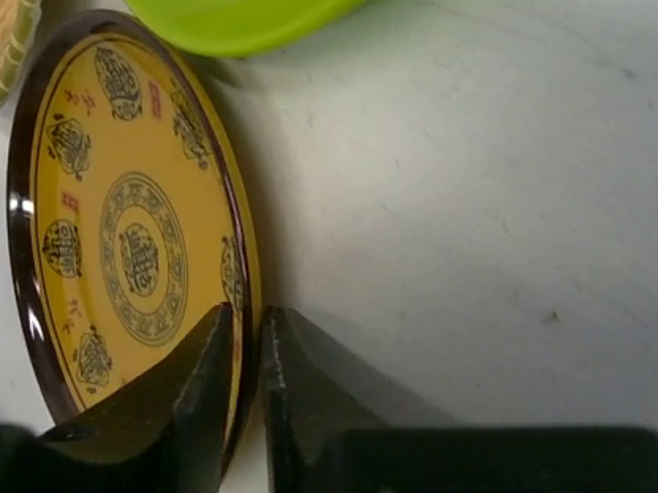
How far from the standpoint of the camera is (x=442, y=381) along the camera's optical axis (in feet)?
0.394

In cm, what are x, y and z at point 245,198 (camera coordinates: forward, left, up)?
(13.9, 1.9, 1.1)

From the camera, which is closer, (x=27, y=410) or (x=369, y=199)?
(x=369, y=199)

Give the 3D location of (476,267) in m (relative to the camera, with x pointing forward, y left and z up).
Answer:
(0.112, -0.026, -0.004)

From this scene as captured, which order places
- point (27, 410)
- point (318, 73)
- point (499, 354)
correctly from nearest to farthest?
point (499, 354)
point (318, 73)
point (27, 410)

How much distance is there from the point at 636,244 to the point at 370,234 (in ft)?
0.164

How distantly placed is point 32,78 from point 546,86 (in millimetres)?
171

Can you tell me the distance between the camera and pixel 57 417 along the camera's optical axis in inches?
8.80

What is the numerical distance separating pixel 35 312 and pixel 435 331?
0.583 ft

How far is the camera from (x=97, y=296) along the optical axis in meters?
0.213

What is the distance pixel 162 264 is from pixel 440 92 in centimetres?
10.2

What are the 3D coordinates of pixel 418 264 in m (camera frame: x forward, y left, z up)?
(0.121, -0.017, -0.004)

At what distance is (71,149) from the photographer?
0.210 m

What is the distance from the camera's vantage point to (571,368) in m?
0.102

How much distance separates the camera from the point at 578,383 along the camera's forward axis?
0.102 meters

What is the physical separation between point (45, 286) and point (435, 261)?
17.4 cm

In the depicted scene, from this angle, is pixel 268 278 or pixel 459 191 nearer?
pixel 459 191

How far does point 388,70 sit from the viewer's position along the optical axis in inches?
4.73

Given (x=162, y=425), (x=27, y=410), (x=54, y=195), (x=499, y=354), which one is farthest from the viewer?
(x=27, y=410)

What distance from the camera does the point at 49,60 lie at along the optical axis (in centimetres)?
19.4

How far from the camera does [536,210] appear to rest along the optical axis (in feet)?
0.339

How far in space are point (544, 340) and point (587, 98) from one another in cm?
3.9

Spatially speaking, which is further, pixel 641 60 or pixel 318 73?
pixel 318 73
